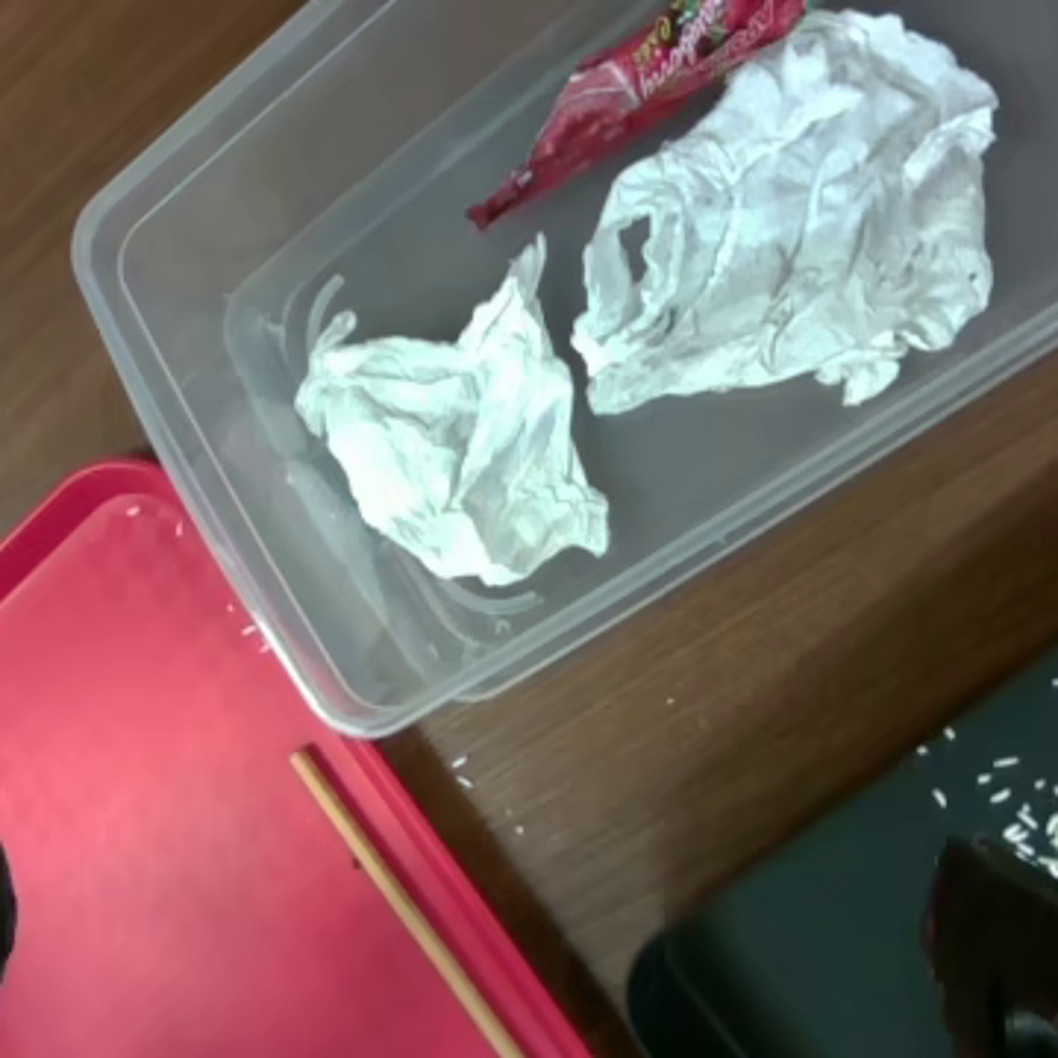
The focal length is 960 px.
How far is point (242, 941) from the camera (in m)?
0.378
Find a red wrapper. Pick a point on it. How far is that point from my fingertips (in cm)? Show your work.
Where the fingertips would meet: at (465, 876), depth ≈ 9.5 cm
Red wrapper: at (630, 86), depth ≈ 31.7 cm
Ahead = object depth − fingertip depth = 31.7 − 9.5 = 22.2 cm
Right of the fingertips ≈ 5.4 cm
Down from the fingertips ≈ -18.1 cm
Total distance = √(ahead² + right² + down²) = √(22.2² + 5.4² + (-18.1)²) = 29.1 cm
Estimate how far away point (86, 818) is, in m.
0.402
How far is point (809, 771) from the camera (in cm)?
31.8
